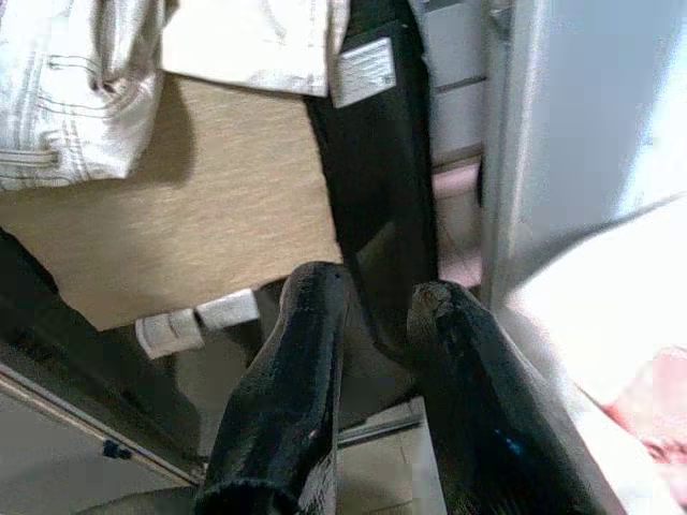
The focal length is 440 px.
Which is at less depth: pixel x=215, y=304 or pixel x=349, y=456?
Pixel x=215, y=304
closest to cam between pixel x=553, y=193 and pixel x=125, y=64?
Pixel x=125, y=64
For this image, is pixel x=622, y=281 less than 10 cm away from the camera?
No
